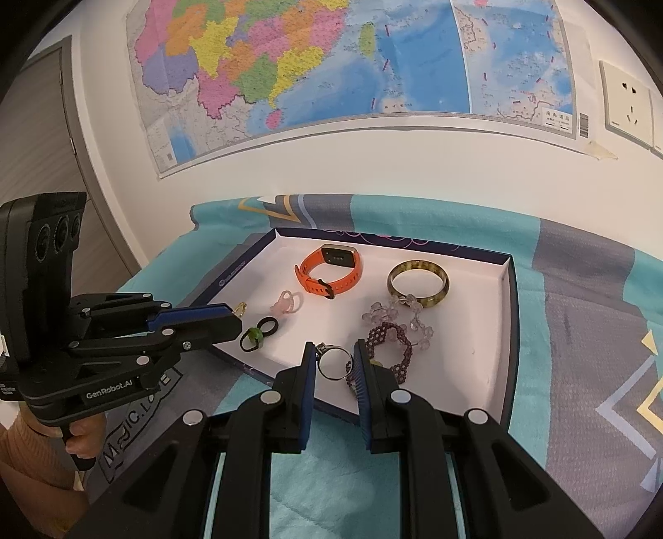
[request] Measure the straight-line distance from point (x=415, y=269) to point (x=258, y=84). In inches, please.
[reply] 14.0 inches
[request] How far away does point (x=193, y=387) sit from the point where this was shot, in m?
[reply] 0.200 meters
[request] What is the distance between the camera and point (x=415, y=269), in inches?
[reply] 10.2 inches
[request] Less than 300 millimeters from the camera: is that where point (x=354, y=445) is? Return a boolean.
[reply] true
